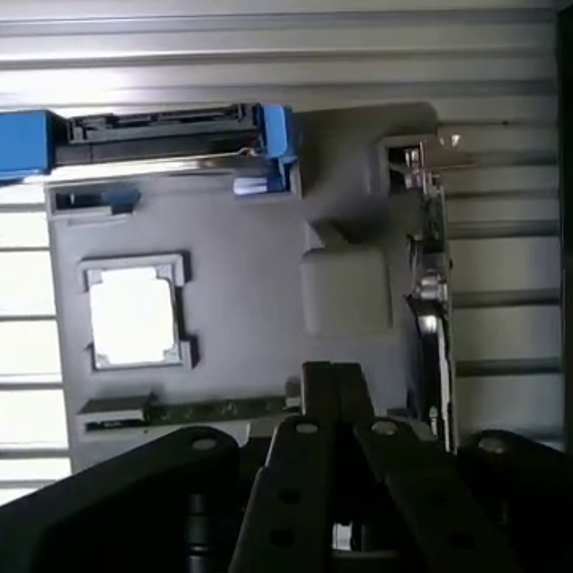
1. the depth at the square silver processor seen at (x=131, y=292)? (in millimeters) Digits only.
332
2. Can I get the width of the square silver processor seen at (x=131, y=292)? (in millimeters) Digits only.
47
